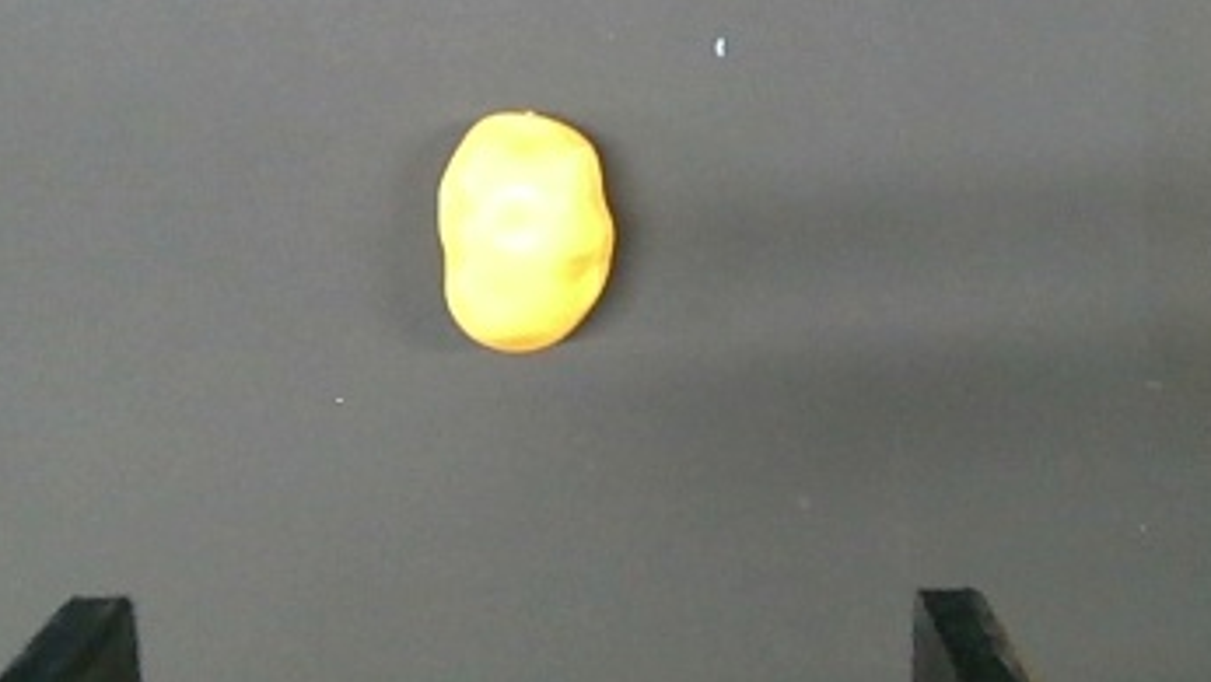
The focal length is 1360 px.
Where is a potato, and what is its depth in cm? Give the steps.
Location: (530, 232)
Endpoints: (528, 113), (528, 351)
Size in pixels = 351 − 113 = 238 px
True size ≈ 9.4 cm
Distance = focal length × true size / size in pixels = 1360 × 9.4 / 238 = 53.7 cm
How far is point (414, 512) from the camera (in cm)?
59.3
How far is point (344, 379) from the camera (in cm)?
58.1
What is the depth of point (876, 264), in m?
0.57
